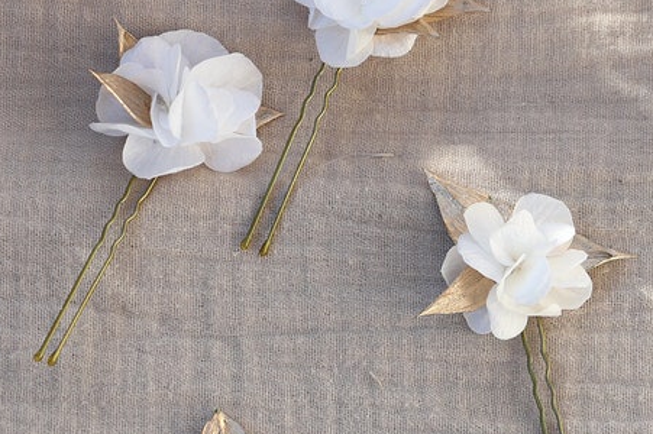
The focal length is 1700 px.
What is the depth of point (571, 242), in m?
0.392
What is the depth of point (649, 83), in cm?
39.9
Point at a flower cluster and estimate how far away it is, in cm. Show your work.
Pixel: (183, 106)
Edge pixels: (96, 101), (258, 109)
Size in pixels = √((258 - 96)² + (109 - 101)²) = 162 px
Physical size ≈ 3.8 cm
Depth = focal length · physical size / size in pixels = 1700 · 3.8 / 162 = 39.9 cm
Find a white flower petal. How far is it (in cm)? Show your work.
Pixel: (158, 156)
Edge pixels: (123, 156), (203, 159)
Size in pixels = √((203 - 123)² + (159 - 156)²) = 80 px
Physical size ≈ 1.8 cm
Depth = focal length · physical size / size in pixels = 1700 · 1.8 / 80 = 38.2 cm
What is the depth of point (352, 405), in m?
0.398
